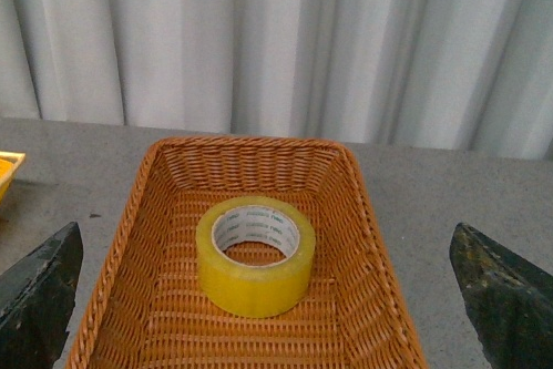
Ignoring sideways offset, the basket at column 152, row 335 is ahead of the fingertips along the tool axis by 16.5 cm.
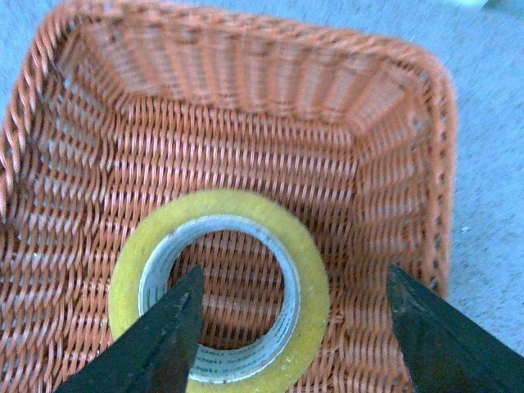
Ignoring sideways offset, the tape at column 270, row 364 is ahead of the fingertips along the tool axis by 2.0 cm.
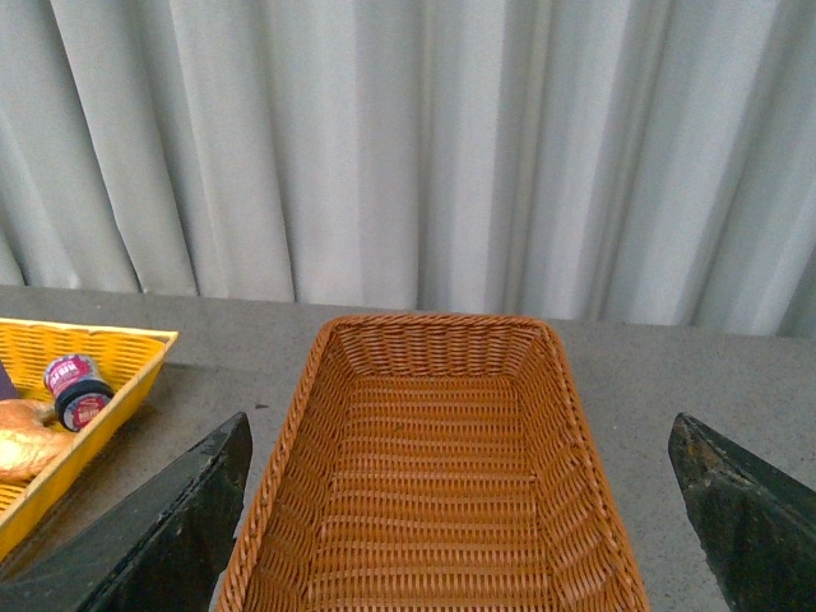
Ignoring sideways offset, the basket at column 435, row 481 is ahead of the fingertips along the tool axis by 22.2 cm.
